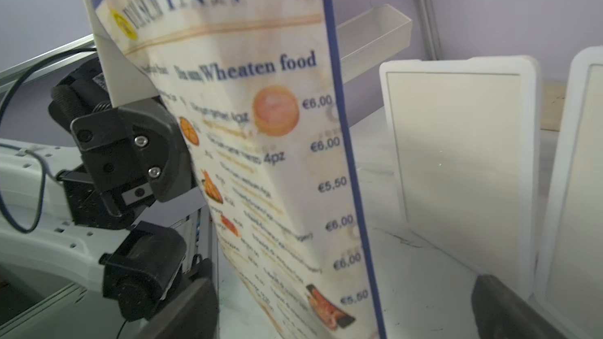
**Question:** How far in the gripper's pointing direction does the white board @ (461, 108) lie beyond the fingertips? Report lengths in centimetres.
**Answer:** Approx. 17 cm.

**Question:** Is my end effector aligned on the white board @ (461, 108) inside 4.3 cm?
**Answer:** Nope.

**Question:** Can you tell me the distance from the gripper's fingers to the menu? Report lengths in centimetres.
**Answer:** Approx. 9 cm.

